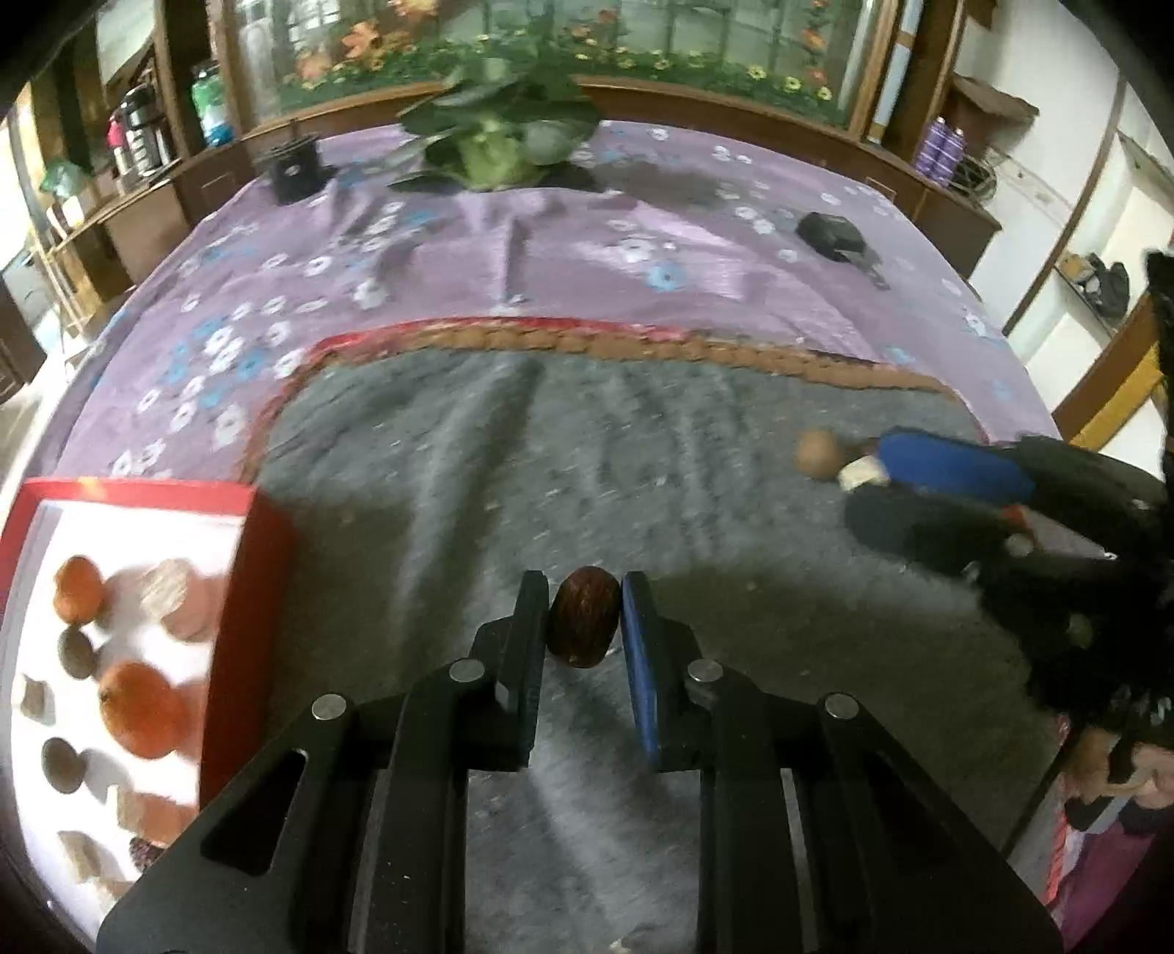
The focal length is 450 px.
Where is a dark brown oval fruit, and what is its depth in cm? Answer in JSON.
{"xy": [582, 624], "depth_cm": 10.7}
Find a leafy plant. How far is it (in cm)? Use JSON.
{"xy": [499, 139], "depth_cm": 25.9}
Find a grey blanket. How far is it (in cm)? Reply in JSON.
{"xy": [587, 478], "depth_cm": 16.6}
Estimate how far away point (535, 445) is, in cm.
17.2
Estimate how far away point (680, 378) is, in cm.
19.3
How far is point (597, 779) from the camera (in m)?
0.110
